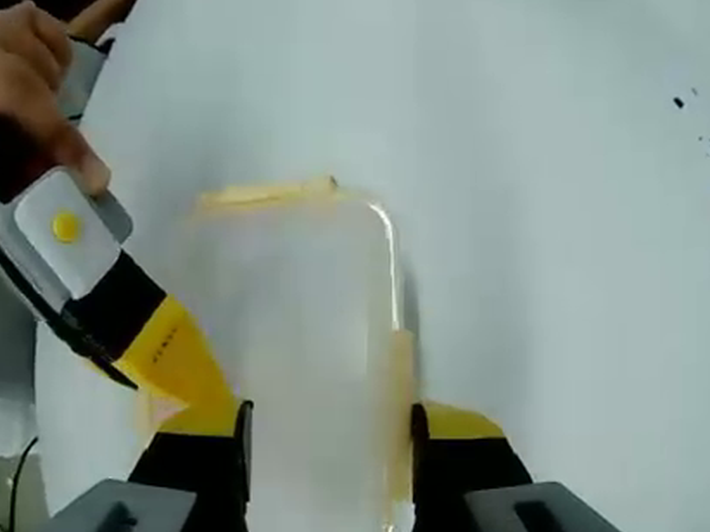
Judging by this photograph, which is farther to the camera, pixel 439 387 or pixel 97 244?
pixel 439 387

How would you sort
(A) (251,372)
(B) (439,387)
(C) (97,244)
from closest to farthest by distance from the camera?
(C) (97,244)
(B) (439,387)
(A) (251,372)

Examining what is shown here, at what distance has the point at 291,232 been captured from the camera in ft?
0.723

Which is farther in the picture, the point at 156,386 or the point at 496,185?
the point at 496,185

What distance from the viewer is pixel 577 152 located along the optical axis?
0.192 metres

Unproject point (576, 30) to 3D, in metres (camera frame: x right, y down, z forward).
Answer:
(0.186, -0.186, 0.211)

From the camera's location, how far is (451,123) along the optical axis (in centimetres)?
21.4

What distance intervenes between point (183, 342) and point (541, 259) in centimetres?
17.9

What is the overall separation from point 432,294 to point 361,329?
0.140ft

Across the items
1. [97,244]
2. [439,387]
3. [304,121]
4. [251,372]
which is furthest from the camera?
[304,121]

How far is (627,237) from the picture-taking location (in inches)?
6.89

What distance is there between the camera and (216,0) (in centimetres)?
31.0

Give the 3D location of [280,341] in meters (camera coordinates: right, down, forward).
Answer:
(-0.042, 0.044, 0.206)

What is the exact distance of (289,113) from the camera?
24.2 centimetres

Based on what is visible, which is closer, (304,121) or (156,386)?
(156,386)

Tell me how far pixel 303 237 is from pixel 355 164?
0.055 meters

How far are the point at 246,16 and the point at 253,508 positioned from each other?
1.352 feet

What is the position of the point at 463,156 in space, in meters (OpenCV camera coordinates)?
(0.067, -0.065, 0.208)

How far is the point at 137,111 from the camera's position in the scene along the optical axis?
0.287 m

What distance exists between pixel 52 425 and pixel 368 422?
0.292 m

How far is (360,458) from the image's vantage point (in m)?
0.181

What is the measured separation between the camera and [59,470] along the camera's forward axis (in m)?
0.215

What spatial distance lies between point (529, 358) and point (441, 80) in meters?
0.185
